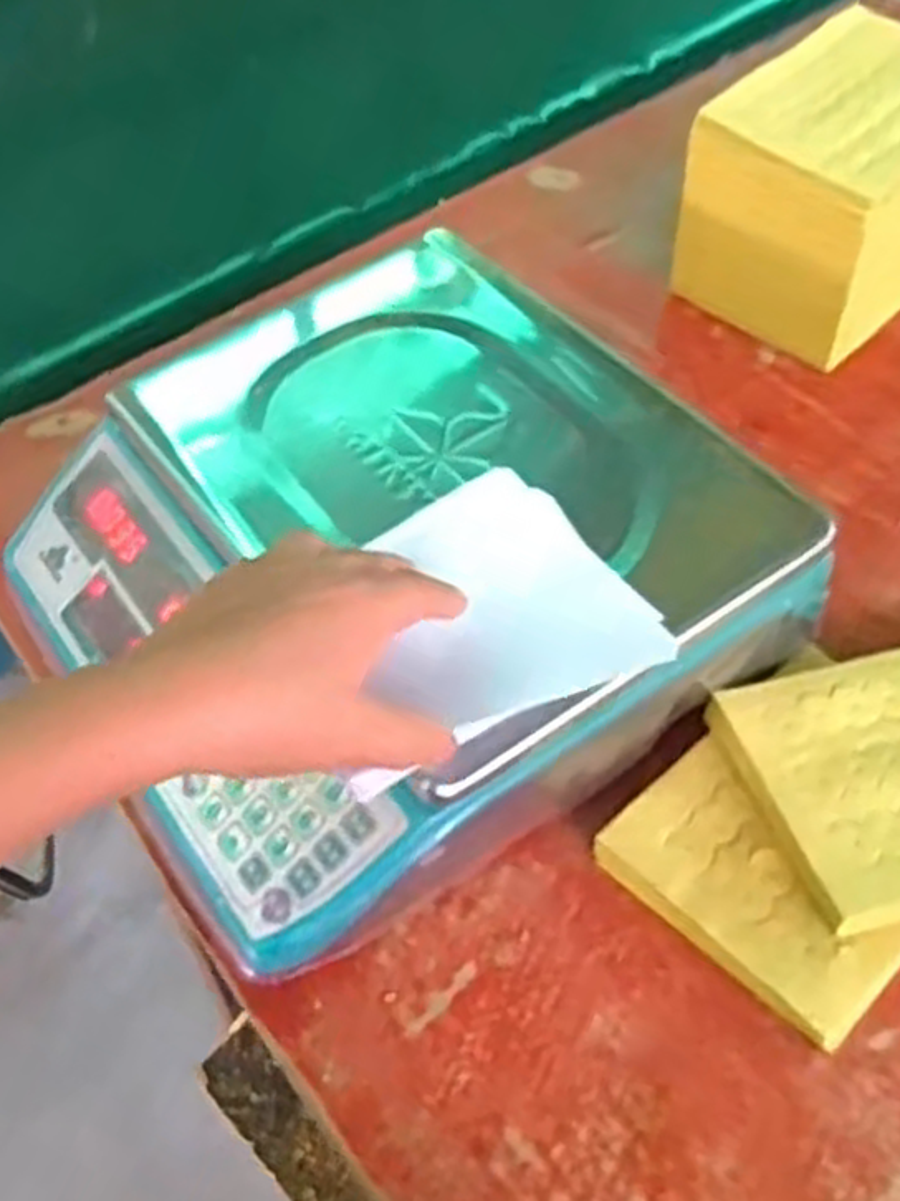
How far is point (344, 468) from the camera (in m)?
0.517
